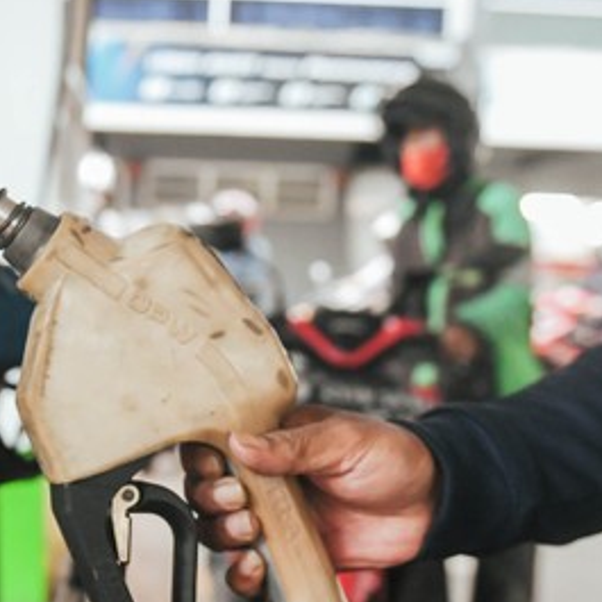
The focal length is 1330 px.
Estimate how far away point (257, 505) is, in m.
1.24
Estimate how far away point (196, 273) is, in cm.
116.3
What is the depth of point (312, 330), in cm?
313.1
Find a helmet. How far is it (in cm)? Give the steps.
Pixel: (430, 114)
Edges: (385, 105), (475, 135)
Apparent size = √((475 − 385)² + (135 − 105)²) = 95 px
Actual size ≈ 26.1 cm
Distance from the camera = focal length × actual size ÷ apparent size = 1330 × 26.1 ÷ 95 = 365.4 cm
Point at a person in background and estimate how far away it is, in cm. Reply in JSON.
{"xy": [475, 346], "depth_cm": 350.6}
